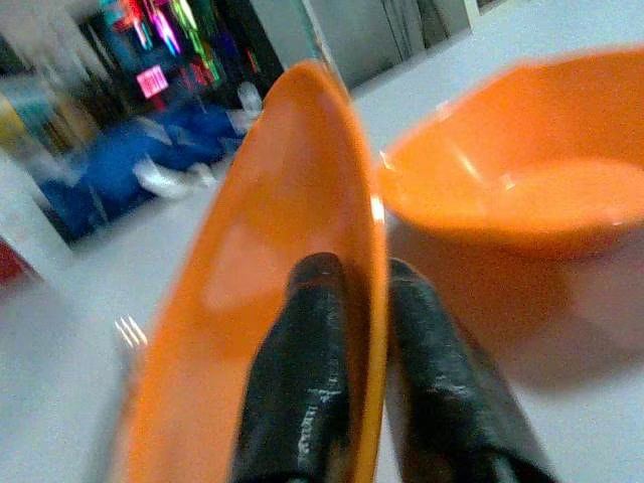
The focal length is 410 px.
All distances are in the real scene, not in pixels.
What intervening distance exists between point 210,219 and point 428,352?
0.175 m

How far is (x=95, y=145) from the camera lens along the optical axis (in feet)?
2.483

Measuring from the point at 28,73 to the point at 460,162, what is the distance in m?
1.103

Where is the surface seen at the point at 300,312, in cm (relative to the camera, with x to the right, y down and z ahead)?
(-0.4, 1.3, 6.7)

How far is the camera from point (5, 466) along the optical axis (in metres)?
0.257

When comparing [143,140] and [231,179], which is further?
[143,140]

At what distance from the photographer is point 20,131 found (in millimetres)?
808

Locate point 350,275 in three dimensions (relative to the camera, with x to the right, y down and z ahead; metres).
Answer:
(0.006, 0.009, 0.089)

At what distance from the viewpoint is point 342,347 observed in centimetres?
6.2

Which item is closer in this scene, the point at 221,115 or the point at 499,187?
the point at 499,187

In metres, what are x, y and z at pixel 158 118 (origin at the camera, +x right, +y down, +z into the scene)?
(-0.316, -0.228, 0.778)

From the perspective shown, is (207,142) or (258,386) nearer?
(258,386)

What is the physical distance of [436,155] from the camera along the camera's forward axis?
0.276 metres

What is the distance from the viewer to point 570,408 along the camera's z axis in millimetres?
150

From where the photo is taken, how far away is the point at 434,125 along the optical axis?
284mm

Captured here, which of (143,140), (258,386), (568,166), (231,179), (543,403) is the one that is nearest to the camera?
(258,386)

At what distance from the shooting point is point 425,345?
2.46 inches

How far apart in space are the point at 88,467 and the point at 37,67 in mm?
1150

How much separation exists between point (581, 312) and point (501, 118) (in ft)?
0.504

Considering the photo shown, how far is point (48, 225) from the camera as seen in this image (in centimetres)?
77.4

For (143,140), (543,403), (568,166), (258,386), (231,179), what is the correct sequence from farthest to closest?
(143,140) > (568,166) > (231,179) > (543,403) > (258,386)

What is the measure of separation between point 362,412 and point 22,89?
3.400ft

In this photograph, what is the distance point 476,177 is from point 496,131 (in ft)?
0.120
